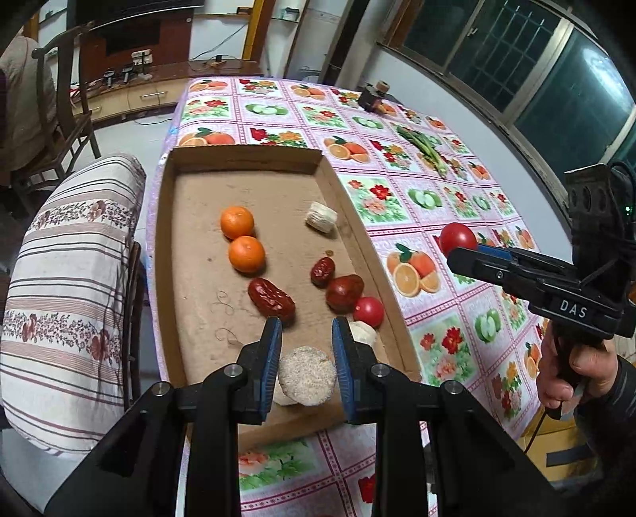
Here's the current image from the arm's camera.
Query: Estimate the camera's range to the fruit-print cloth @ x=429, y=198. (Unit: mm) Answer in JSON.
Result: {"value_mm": 408}
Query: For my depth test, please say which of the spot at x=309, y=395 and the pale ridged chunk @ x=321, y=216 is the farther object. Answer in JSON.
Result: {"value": "pale ridged chunk @ x=321, y=216"}
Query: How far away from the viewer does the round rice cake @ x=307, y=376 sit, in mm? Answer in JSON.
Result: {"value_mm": 103}
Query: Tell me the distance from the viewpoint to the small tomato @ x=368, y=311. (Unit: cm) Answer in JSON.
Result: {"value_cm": 22.7}
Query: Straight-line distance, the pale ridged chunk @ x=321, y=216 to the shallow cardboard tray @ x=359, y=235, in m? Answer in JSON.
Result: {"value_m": 0.049}
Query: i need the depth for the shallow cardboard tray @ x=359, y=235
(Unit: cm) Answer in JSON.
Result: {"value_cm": 27.2}
